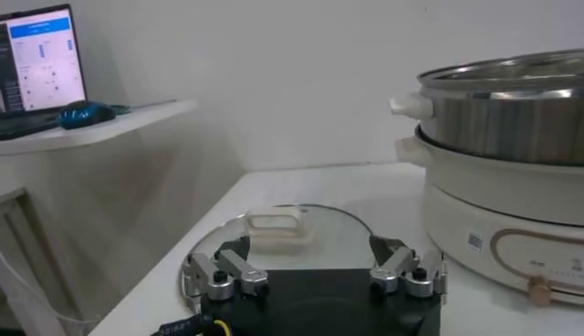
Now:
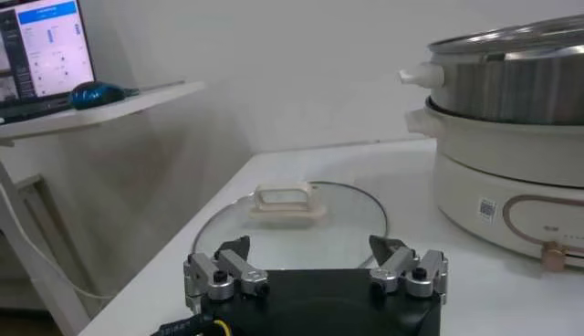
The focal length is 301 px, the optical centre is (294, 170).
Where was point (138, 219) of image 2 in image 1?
[125, 236]
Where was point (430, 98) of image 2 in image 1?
[419, 127]
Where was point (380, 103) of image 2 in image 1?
[371, 125]
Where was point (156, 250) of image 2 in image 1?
[142, 268]
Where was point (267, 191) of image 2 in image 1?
[257, 216]
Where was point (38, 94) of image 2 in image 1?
[26, 108]
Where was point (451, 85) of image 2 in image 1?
[439, 118]
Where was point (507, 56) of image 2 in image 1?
[492, 95]
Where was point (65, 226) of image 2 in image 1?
[48, 242]
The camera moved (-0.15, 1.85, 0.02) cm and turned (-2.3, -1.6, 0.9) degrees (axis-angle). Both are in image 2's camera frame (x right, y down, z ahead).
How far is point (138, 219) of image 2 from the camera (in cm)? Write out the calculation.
In image 1: (125, 236)
Lens distortion: small
Without the rotation = (125, 236) rotated by (2.3, 1.6, -0.9) degrees = (138, 225)
Disparity in y = 225 − 219 = 6 px, too small to triangulate
Depth by eye ≈ 98.2 cm
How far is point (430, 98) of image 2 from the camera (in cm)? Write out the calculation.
In image 1: (419, 127)
Lens distortion: small
Without the rotation = (419, 127) rotated by (2.3, 1.6, -0.9) degrees = (429, 112)
Disparity in y = 112 − 98 = 14 px
Pixels from centre = 112 − 170 = -58 px
Depth = (focal length × move down − pixels from centre × move ahead) / disparity = (301 × 1.85 − (-58) × 0.02) / 14 = (556.85 − (-1.16)) / 14 = 558.01 / 14 = 39.9 cm
